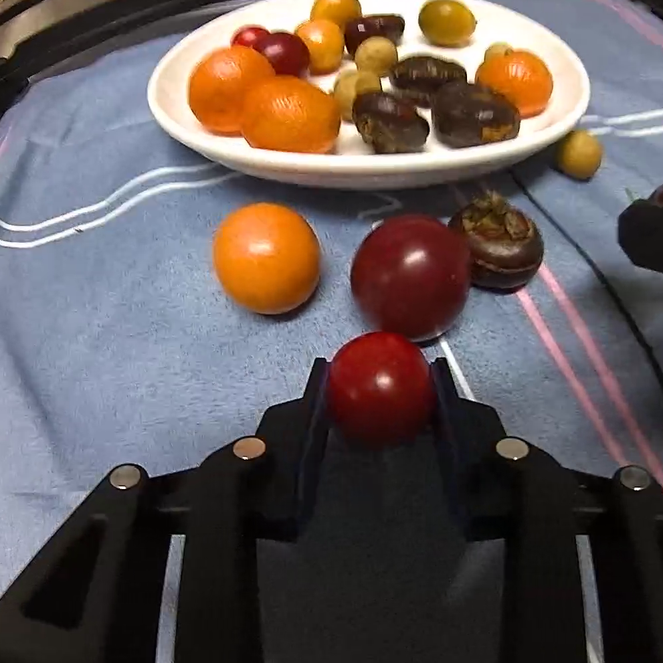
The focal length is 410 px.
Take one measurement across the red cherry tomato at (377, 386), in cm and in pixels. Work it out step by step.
Actual span ≈ 3.1 cm
Edges: (367, 334), (390, 445)
Apparent span = √((390 - 367)² + (445 - 334)²) = 113 px
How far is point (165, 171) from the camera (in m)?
0.19
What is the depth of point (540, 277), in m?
0.15
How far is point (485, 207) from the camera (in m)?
0.15
